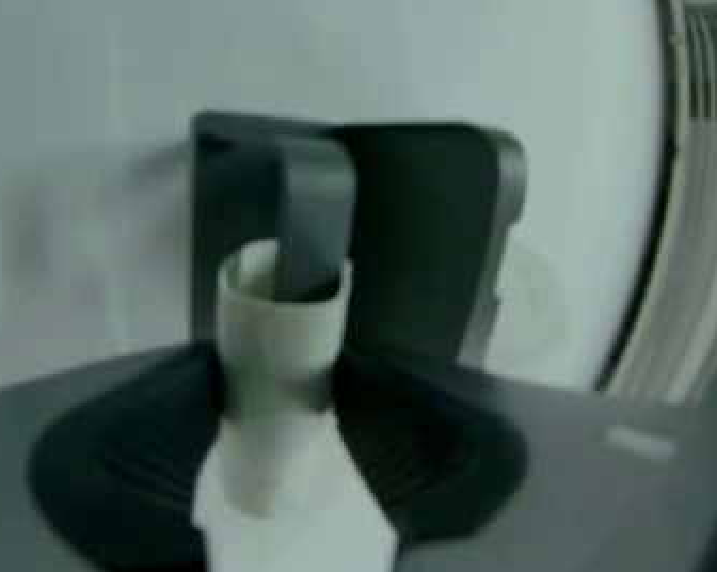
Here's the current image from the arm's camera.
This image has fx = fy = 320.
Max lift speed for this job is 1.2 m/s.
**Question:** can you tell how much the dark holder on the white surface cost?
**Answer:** No, the price can't be told from a photo.

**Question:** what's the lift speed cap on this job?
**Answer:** 1.2 m/s

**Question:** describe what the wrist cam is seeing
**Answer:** A blurry close-up of dark gripper fingers around a pale hollow cylinder with a white piece below it, in front of a dark bracket-like holder on a whitish surface.

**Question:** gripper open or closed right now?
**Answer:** It's closed around a pale cylinder.

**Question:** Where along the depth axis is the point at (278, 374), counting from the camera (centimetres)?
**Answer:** That's 8.7 cm.

